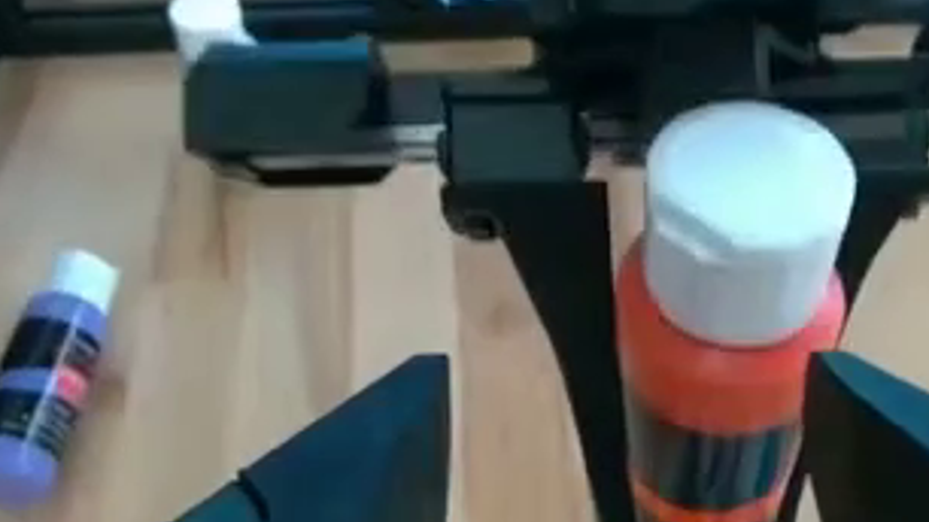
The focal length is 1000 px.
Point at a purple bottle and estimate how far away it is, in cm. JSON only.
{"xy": [4, 465], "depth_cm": 34.7}
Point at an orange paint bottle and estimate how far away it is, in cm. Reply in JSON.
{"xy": [727, 277], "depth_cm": 12.6}
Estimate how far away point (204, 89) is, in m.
0.170
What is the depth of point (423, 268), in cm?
44.6
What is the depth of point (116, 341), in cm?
41.4
